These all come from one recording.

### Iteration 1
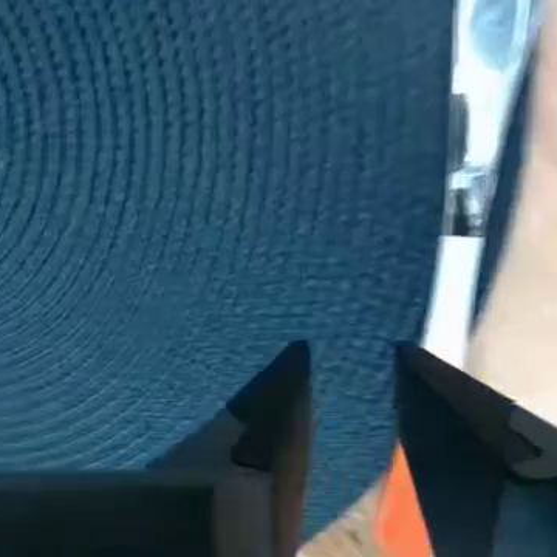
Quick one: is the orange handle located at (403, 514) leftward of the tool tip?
no

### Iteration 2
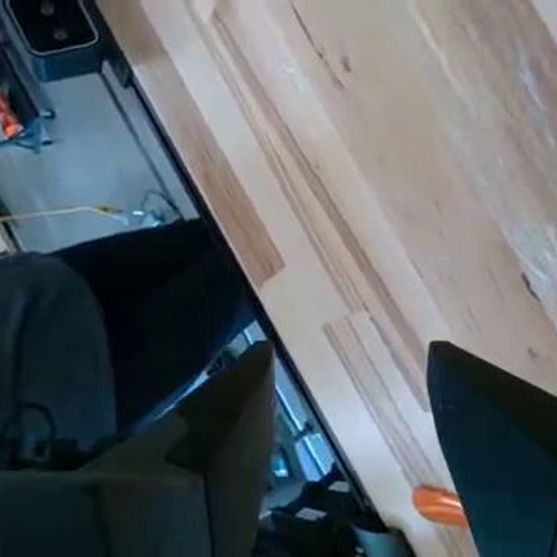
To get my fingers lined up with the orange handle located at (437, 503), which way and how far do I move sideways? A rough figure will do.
5 cm to the right
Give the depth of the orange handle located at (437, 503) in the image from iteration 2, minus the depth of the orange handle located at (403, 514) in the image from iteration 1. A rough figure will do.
10 cm
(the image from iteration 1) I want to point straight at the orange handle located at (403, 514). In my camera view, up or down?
down
